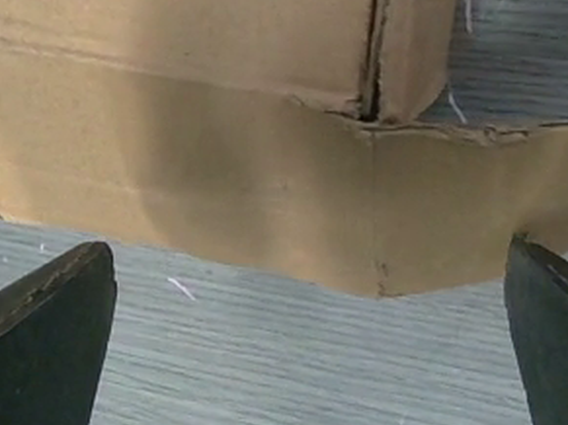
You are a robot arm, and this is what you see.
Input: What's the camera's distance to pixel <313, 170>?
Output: 13.4 cm.
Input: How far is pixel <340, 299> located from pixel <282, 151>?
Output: 8.4 cm.
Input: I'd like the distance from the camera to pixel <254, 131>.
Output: 13.3 cm.
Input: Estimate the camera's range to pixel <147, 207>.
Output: 15.4 cm.
